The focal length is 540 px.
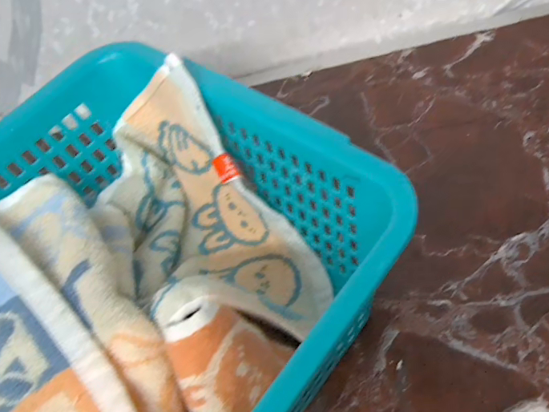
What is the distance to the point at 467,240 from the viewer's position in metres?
0.363

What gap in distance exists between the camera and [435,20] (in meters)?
0.523

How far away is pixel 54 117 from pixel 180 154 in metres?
0.077

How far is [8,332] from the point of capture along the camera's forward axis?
327 mm

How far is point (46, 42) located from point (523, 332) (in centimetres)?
45.6

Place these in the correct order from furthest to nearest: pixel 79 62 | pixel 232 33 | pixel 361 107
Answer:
pixel 232 33 → pixel 361 107 → pixel 79 62

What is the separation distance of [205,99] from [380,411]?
211mm

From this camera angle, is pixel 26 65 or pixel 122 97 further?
pixel 26 65

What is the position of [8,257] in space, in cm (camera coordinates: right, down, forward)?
(-14.1, 2.9, 35.1)

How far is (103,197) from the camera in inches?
16.03

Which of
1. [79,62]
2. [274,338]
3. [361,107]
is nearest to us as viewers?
[274,338]

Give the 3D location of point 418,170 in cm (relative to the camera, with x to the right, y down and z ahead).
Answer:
(11.3, -2.6, 41.0)

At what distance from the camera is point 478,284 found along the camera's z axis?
341mm

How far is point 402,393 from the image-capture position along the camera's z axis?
1.046 ft

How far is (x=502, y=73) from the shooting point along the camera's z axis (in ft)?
1.449

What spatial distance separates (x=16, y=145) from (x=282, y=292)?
0.601 ft

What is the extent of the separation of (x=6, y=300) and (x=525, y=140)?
352 millimetres

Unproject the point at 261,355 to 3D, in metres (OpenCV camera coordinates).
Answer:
(-0.004, 0.069, 0.271)

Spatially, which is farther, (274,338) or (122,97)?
(122,97)

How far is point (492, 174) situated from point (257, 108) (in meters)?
0.180

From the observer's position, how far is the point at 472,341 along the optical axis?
0.321m

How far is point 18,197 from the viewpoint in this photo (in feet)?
1.254
